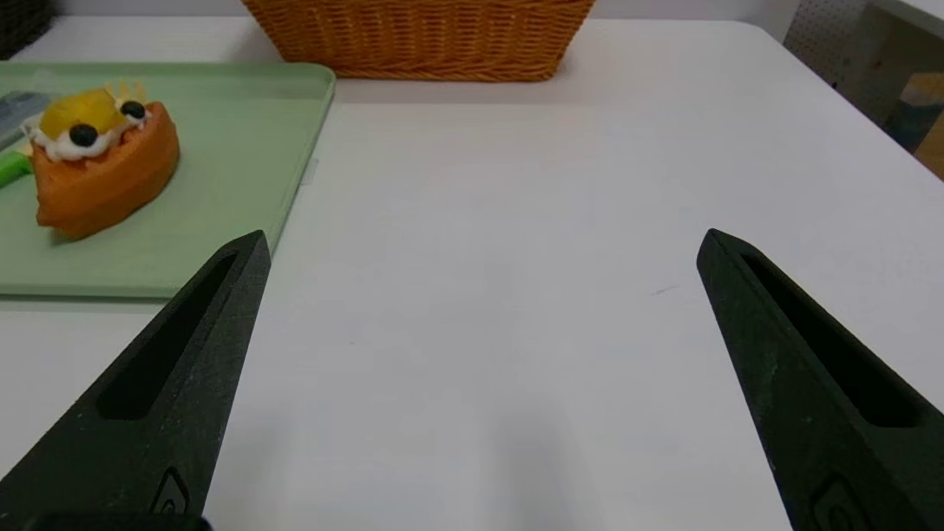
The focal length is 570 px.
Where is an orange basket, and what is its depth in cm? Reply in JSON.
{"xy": [421, 14], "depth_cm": 40.6}
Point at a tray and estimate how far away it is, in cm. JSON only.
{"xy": [237, 174], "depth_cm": 35.3}
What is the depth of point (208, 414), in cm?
8.8
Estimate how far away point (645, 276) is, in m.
0.285
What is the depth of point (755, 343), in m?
0.096
